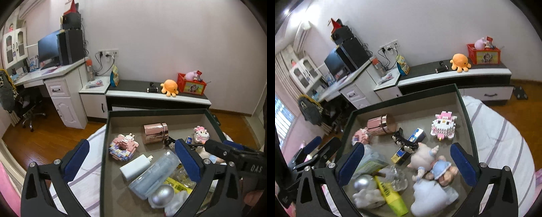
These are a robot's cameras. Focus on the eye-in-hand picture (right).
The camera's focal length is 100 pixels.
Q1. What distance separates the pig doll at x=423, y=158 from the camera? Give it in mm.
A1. 132 millimetres

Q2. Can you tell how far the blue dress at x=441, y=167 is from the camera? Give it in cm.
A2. 12.2 centimetres

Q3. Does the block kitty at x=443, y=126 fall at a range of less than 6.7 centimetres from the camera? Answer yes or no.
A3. no

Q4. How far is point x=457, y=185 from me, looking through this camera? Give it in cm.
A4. 11.6 centimetres

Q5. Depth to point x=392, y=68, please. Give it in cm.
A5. 124.7 centimetres

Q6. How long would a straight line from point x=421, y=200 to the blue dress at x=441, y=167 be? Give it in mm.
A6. 55 millimetres

